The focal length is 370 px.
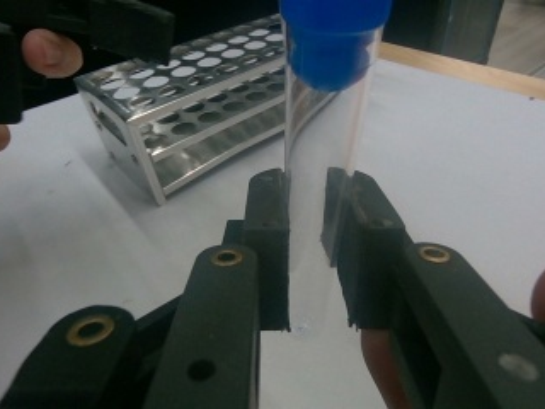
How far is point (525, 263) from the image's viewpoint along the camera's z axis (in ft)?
0.69

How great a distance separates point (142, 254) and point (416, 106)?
28.3 cm

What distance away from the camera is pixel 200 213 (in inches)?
10.66

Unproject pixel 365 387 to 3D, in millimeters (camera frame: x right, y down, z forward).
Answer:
(43, 84, 169)

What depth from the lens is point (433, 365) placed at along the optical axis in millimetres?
63

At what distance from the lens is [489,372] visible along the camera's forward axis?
1.77 inches

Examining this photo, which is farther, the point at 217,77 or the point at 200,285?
the point at 217,77

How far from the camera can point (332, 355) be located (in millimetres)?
182

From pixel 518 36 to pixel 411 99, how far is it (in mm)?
2633

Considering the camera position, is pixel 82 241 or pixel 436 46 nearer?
pixel 82 241

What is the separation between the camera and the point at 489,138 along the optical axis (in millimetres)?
306

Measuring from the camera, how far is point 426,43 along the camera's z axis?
137.5 centimetres

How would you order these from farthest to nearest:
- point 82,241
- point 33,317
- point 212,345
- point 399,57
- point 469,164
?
point 399,57 > point 469,164 > point 82,241 > point 33,317 > point 212,345

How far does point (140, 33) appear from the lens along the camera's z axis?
0.17 m

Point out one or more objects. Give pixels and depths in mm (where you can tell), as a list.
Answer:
- metal rack (195, 94): 259 mm
- blue cap (334, 48)

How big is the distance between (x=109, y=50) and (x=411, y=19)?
4.662 ft

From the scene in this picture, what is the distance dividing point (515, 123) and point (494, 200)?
0.377 feet

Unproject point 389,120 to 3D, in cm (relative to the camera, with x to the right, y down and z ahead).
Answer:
(10.9, -7.9, 34.2)
